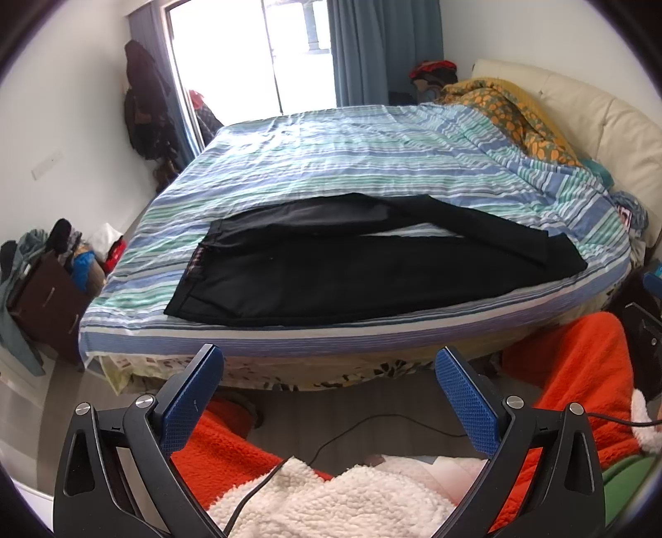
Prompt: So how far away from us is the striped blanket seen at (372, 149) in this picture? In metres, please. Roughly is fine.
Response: ~1.00 metres

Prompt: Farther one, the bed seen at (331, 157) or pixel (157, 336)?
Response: the bed seen at (331, 157)

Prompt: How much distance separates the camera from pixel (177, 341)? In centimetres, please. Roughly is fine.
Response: ~41 centimetres

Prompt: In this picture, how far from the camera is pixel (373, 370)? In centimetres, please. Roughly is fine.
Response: ~45 centimetres

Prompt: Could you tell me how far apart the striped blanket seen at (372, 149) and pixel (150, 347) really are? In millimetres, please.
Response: ~1051 millimetres

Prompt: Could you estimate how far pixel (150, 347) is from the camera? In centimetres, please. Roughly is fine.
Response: ~42 centimetres

